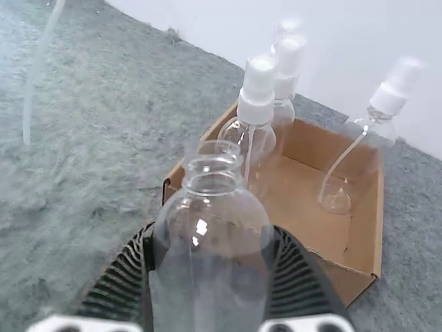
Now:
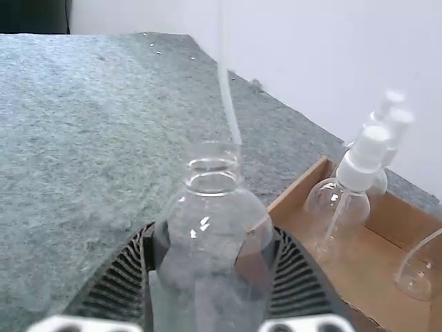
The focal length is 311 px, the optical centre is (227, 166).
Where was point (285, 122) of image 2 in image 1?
[207, 69]
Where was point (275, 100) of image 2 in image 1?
[195, 48]
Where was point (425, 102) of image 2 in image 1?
[334, 28]
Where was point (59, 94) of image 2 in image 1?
out of view
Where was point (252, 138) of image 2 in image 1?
[172, 91]
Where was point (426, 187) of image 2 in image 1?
[345, 111]
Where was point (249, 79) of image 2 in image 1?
[164, 28]
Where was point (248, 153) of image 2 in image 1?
[170, 108]
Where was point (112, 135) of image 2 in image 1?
[13, 113]
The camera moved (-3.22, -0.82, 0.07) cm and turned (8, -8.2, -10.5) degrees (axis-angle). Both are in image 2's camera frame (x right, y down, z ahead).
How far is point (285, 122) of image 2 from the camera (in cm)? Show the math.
Match in image 1: (207, 69)
Lens distortion: small
Without the rotation = (207, 69) rotated by (-8, 8.2, 10.5) degrees = (265, 117)
Parallax in x = 265 - 285 = -20 px
Pixels from centre = 265 - 227 = 38 px
Depth = (focal length · move right - pixels from centre · move ahead) / parallax = (311 · (-3.22) - 38 · 0.07) / (-20) = (-1001.42 - 2.66) / (-20) = -1004.08 / (-20) = 50.2 cm
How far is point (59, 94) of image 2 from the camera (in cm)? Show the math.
Match in image 1: out of view, so can't triangulate
Depth ≈ 40.1 cm
